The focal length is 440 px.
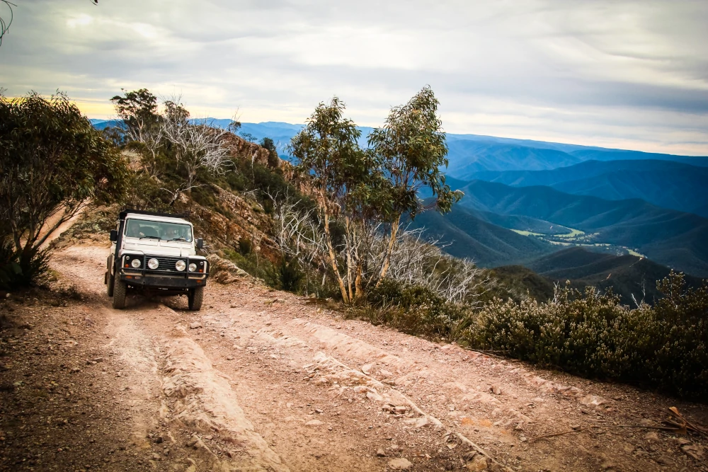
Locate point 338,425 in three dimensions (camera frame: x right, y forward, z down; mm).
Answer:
(-158, 4570, 1970)

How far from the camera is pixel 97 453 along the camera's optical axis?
3535mm

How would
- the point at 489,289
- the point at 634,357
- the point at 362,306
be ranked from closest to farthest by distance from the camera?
the point at 634,357, the point at 362,306, the point at 489,289

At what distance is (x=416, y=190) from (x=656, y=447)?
7.65 m

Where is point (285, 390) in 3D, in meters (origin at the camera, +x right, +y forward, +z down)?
(-0.84, 5.43, 1.91)

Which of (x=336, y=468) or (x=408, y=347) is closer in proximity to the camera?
(x=336, y=468)

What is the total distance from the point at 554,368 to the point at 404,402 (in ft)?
8.63

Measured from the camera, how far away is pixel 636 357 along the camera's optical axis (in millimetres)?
5758

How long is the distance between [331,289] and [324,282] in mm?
2465

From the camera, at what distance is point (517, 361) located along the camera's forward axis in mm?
6711

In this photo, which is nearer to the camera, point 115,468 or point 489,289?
point 115,468

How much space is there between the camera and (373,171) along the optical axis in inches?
439

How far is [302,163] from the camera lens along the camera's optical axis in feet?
37.1

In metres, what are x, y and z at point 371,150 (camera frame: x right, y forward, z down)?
(0.44, 11.06, -2.15)

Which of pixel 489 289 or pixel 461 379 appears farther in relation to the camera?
pixel 489 289

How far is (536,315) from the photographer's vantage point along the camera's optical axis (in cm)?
709

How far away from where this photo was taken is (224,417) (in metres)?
4.36

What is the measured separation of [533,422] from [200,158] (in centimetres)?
2686

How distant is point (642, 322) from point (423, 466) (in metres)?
4.35

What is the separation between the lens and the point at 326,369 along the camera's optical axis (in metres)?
6.10

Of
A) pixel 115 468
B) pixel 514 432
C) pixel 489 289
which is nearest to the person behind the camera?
pixel 115 468

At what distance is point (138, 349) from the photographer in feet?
21.0

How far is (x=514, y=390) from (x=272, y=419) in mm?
3073
